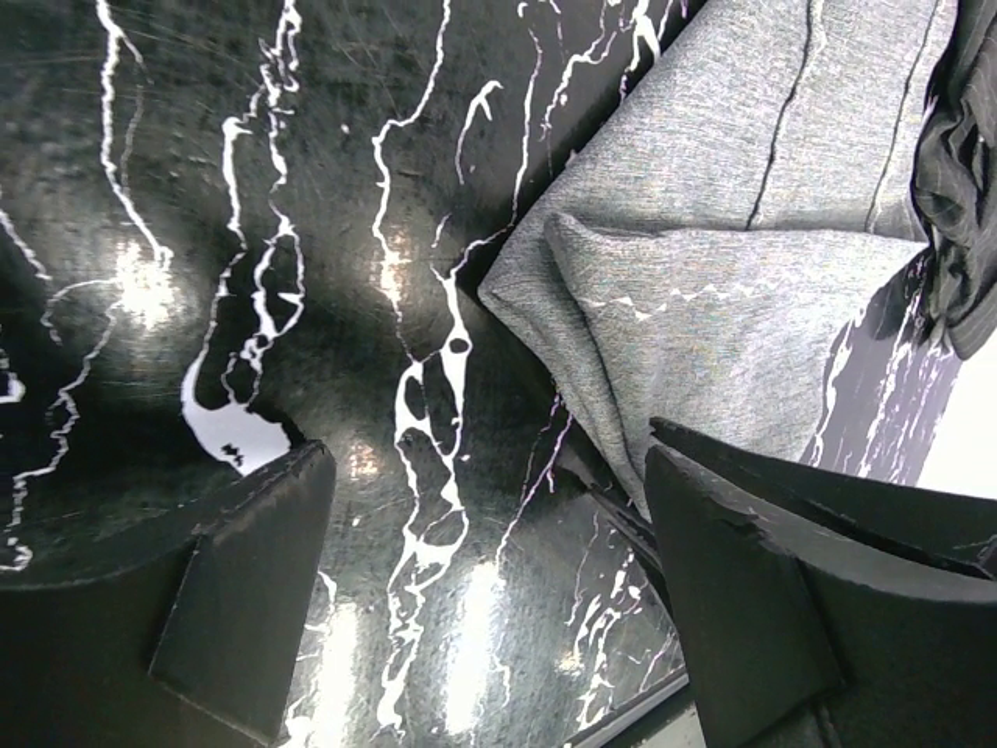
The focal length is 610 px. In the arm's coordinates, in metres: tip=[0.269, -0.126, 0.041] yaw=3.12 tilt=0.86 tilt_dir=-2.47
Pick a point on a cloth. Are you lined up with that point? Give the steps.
Cloth: at (773, 123)
Spot straight below the gripper: (413, 414)
Gap right in the image ≈ 0.161 m
Gap up in the image ≈ 0.083 m
Image right, in the arm's axes = (cos(yaw), sin(yaw)) = (cos(3.12), sin(3.12)) = (-1.000, 0.022)
Image up, in the arm's axes = (-sin(yaw), cos(yaw)) = (-0.022, -1.000)
Move = gap right * image right + gap up * image up = 0.161 * (-1.000, 0.022) + 0.083 * (-0.022, -1.000) = (-0.163, -0.079) m
New position = tip + move = (0.269, -0.126) + (-0.163, -0.079) = (0.106, -0.205) m
Distance to move = sqrt((-0.163)^2 + (-0.079)^2) = 0.181 m
Lined up (within 0.02 m)? 0.181 >= 0.02, so no
